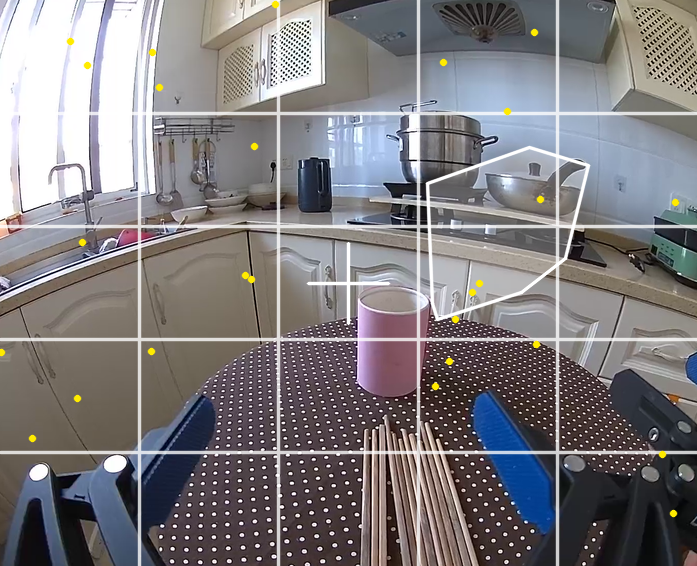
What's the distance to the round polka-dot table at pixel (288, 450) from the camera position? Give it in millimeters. Looks like 282 millimeters.
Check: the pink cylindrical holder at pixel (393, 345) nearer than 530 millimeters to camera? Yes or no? yes
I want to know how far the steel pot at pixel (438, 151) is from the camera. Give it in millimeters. The camera is 908 millimeters from the steel pot at pixel (438, 151).
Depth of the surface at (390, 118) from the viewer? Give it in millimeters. The depth is 1329 millimeters.
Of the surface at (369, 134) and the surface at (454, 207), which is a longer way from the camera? The surface at (369, 134) is more distant.
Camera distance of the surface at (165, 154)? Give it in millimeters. 1306 millimeters from the camera.
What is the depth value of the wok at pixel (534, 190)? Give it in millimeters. I'd estimate 739 millimeters.
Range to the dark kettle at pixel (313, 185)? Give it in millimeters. It's roughly 1280 millimeters from the lens.
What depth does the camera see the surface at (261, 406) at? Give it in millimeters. Somewhere near 344 millimeters.
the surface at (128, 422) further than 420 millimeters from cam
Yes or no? yes
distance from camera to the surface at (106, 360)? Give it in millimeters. The camera is 754 millimeters from the surface at (106, 360).
